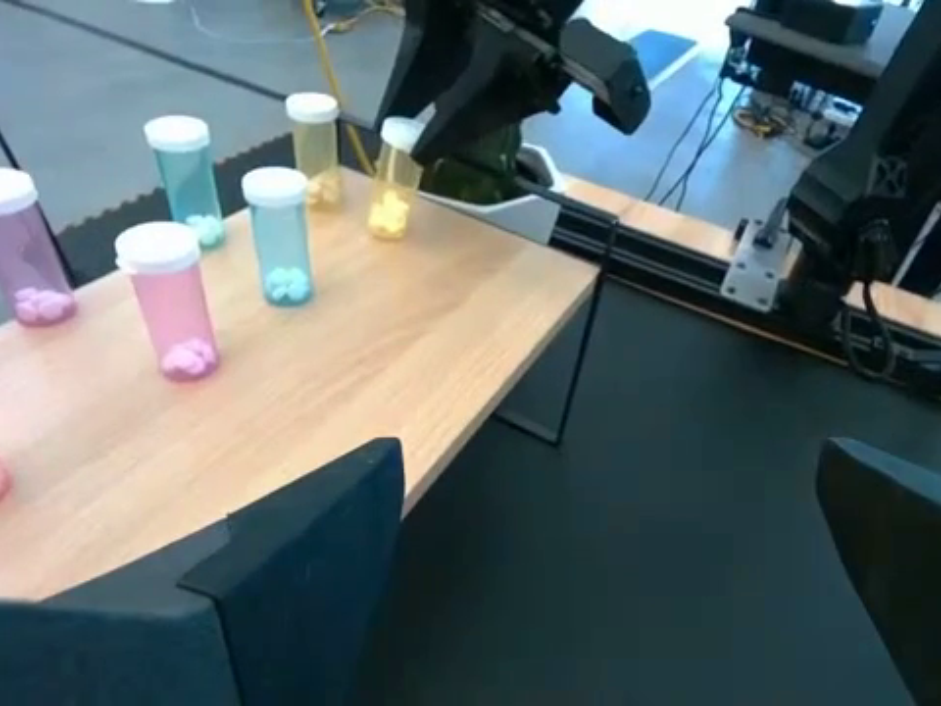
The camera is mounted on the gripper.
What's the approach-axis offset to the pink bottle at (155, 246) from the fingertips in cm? 13.0 cm
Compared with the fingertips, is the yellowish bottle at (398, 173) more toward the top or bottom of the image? top
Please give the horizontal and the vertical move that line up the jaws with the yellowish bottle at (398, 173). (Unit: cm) 9.3 cm to the left, then 3.3 cm up
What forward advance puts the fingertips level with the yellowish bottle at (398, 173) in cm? 25.9 cm
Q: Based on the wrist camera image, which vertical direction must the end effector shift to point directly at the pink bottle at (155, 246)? up
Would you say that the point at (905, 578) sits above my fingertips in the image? no
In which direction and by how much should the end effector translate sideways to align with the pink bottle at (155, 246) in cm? 15.3 cm to the left
